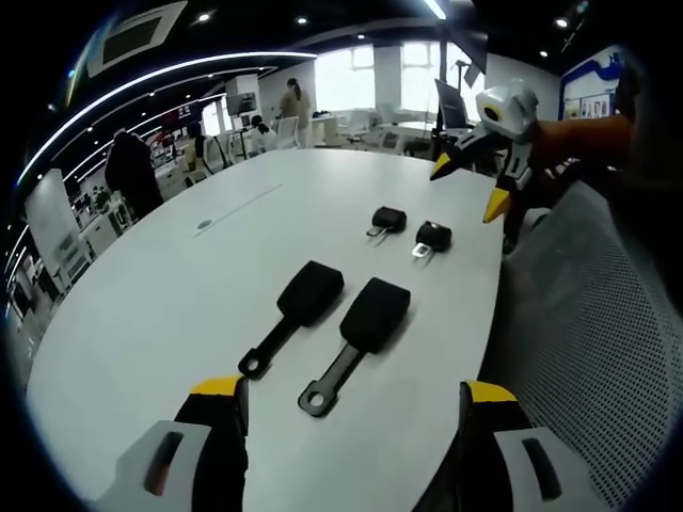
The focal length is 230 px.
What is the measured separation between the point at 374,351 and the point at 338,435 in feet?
0.29

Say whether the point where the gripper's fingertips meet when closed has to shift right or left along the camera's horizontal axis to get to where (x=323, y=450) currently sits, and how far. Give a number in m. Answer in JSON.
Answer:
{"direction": "left", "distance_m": 0.027}

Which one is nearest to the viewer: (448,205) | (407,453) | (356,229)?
(407,453)

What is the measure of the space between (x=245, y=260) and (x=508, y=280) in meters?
0.41

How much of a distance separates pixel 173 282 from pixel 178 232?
0.676ft

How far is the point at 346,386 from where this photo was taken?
193 mm

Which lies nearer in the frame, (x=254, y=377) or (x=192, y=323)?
(x=254, y=377)

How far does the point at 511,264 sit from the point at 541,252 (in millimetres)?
71

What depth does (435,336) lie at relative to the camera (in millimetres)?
227

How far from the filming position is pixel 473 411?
7.2cm

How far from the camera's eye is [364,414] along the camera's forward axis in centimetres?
17.2

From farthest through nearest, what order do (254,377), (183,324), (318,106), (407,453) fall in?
(318,106), (183,324), (254,377), (407,453)

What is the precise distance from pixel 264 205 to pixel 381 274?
0.34 meters

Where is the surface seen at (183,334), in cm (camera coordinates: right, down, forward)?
(-22.2, 8.3, 23.1)

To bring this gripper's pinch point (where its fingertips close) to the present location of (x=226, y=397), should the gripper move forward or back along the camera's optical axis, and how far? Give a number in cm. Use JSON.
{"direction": "back", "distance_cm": 4.0}

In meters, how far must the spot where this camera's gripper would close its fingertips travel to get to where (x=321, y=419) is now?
0.10

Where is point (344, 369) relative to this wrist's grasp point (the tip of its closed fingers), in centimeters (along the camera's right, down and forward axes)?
(-1.0, 3.5, 8.6)

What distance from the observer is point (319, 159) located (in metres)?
0.77

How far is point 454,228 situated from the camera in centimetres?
37.6

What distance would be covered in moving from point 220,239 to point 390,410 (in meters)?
0.40

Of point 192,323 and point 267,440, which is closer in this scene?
point 267,440

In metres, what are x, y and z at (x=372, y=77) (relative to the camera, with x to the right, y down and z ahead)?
(0.429, -3.823, 3.227)

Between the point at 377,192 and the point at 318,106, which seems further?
the point at 318,106

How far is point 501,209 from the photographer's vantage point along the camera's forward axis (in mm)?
230

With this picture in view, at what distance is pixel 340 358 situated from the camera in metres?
0.21

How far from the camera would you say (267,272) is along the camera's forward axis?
30.9cm

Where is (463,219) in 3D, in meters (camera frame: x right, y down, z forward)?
(0.222, -0.103, 0.401)
